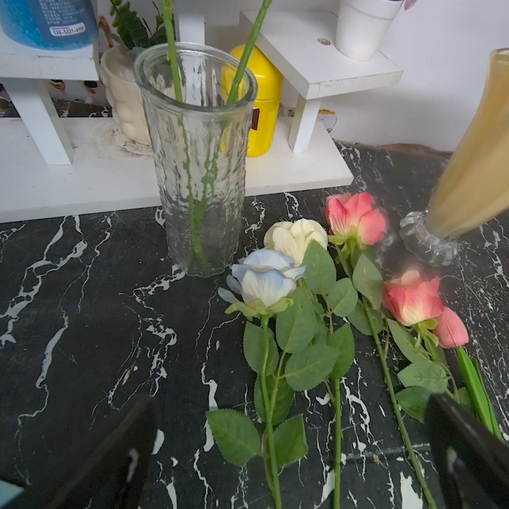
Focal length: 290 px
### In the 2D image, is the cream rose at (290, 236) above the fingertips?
Yes.

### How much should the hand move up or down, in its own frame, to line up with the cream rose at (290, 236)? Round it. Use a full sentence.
The TCP, moving up or down in gripper coordinates to center on the cream rose at (290, 236), needs to go 5 cm down.

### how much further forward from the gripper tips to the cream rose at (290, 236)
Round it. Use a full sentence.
The axial distance from the jaws to the cream rose at (290, 236) is 23 cm.

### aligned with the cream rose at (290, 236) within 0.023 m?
no

